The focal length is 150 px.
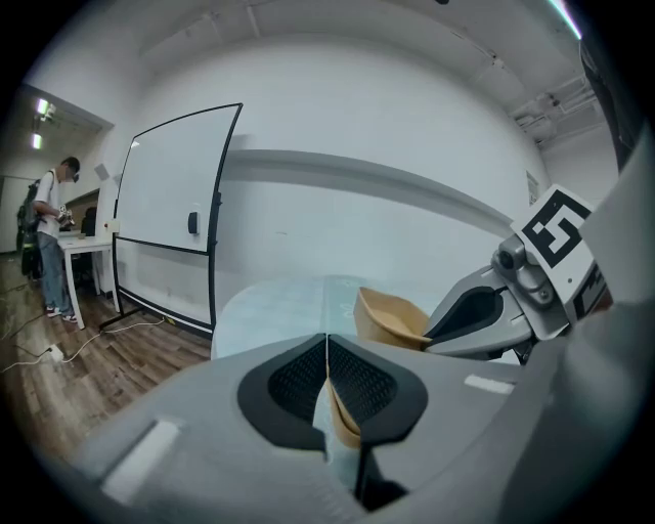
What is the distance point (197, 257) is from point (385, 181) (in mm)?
1545

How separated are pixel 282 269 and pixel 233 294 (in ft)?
1.486

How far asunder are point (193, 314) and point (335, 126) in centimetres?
184.4

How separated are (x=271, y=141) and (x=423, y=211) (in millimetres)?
1152

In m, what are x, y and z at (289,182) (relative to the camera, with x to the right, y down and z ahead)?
(-0.260, -0.528, 0.978)

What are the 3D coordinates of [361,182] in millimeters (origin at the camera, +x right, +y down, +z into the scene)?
(239, -533, 990)

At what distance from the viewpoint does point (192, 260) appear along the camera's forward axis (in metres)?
1.020

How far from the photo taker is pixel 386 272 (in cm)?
106.9

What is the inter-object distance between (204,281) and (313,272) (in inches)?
35.50

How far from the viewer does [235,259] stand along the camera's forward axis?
1.035 meters

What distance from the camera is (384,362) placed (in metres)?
0.060

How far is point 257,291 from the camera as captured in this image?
22.30 inches

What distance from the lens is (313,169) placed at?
0.969 meters

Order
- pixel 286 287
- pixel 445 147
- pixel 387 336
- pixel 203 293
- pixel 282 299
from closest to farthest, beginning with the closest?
pixel 387 336 → pixel 282 299 → pixel 286 287 → pixel 445 147 → pixel 203 293

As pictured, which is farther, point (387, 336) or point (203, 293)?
point (203, 293)

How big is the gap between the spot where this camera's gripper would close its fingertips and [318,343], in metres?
0.018

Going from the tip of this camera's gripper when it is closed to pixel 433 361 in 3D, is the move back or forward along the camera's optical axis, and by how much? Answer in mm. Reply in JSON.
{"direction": "back", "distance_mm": 56}

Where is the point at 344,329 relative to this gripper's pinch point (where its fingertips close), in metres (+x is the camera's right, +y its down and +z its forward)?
(0.039, 0.135, 0.286)

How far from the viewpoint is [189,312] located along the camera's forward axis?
1079mm

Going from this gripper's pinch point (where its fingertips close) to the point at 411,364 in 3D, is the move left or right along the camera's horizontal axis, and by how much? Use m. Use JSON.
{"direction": "right", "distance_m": 0.029}

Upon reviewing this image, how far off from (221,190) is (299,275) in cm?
86.7

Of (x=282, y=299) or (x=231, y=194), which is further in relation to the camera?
(x=231, y=194)

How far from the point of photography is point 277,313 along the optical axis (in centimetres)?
42.7

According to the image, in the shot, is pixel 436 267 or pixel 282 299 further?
pixel 436 267

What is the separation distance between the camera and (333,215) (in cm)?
101.5

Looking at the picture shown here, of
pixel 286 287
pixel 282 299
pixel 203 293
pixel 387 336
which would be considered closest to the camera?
pixel 387 336

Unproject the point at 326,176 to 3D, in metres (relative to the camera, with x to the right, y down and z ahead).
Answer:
(-0.001, -0.568, 0.979)
